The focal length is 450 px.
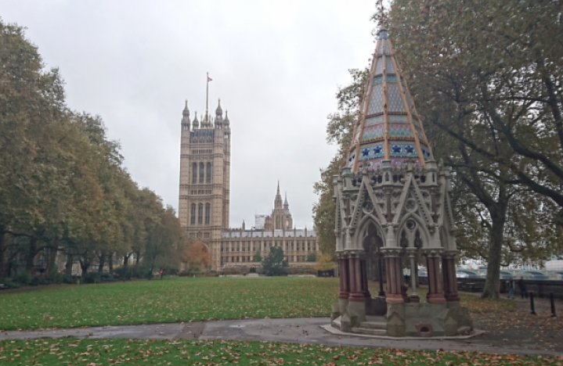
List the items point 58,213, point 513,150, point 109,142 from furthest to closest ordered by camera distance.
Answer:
1. point 109,142
2. point 58,213
3. point 513,150

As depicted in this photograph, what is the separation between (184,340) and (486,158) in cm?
1791

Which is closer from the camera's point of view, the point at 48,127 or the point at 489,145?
the point at 489,145

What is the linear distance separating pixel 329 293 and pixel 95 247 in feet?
95.6

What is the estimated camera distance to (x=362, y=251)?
531 inches

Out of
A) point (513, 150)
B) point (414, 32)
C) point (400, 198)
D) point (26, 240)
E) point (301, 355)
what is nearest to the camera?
point (301, 355)

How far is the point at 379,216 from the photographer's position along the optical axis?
13059mm

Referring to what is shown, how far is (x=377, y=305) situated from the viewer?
15808 millimetres

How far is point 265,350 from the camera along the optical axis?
1020cm

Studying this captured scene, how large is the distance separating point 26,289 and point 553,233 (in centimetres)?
3904

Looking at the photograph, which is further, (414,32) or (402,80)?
(414,32)

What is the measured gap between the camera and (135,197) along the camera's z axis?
59.8 m

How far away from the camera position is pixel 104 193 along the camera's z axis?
44.9m

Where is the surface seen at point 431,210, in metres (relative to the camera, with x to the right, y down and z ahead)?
(4.41, 0.82, 13.33)

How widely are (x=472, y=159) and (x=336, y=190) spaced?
1408cm

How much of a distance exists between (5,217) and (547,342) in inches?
1211

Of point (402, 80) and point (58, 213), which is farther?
point (58, 213)

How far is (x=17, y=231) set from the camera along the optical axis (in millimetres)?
37679

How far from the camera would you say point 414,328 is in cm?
1227

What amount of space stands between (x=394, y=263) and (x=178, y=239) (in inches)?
2544

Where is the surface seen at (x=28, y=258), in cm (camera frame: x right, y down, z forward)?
(-2325, 695, 4112)

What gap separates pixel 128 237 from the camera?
52.5m

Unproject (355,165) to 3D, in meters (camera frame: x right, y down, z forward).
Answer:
(2.33, -0.56, 14.36)
